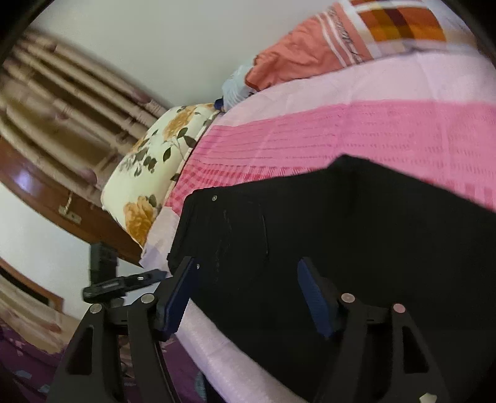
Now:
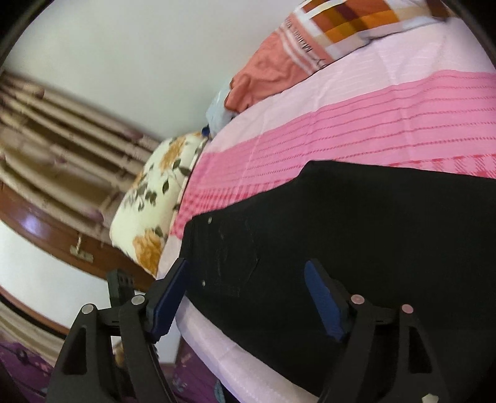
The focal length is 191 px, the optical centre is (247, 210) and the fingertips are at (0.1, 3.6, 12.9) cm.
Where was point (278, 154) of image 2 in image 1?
[300, 140]
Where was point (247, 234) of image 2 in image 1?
[257, 221]
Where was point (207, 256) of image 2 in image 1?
[206, 238]
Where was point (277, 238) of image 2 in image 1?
[294, 233]
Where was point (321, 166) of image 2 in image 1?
[354, 163]
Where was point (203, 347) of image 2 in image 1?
[191, 340]
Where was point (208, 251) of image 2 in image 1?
[207, 233]
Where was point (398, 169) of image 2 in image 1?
[432, 184]
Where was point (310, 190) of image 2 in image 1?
[338, 186]
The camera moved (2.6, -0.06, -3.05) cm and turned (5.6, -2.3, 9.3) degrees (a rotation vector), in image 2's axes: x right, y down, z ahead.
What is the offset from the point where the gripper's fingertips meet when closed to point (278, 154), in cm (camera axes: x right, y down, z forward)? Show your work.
Match in image 1: (300, 140)
Lens distortion: too large to triangulate
Depth ≈ 31.9 cm
Right of the camera ≈ 5.4 cm
Down from the camera ≈ -9.6 cm
From the fingertips = (right, down, depth) - fingertips = (5.4, -9.6, 31.9) - (0.1, 3.6, 12.9) = (5.3, -13.2, 19.0) cm
Is that point where the fingertips would close? no
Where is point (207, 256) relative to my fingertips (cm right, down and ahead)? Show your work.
Match in image 1: (206, 238)
Lens distortion: small
Corrected for the turn = (206, 238) rotated by (-5.6, 2.3, -9.3) degrees = (220, 263)
Shift in x = 220 - 207 = 13 px
Pixels from centre = 220 - 247 = -27 px
Depth = (focal length * move right - pixels from centre * move ahead) / shift = (191 * 2.6 - (-27) * (-3.05)) / 13 = (496.6 - 82.35) / 13 = 414.25 / 13 = 31.9 cm
Right of the camera ≈ -6.8 cm
Down from the camera ≈ 8.0 cm
From the fingertips = (right, down, depth) - fingertips = (-6.8, 8.0, 31.9) - (0.1, 3.6, 12.9) = (-6.9, 4.4, 19.0) cm
Is that point where the fingertips would close? no
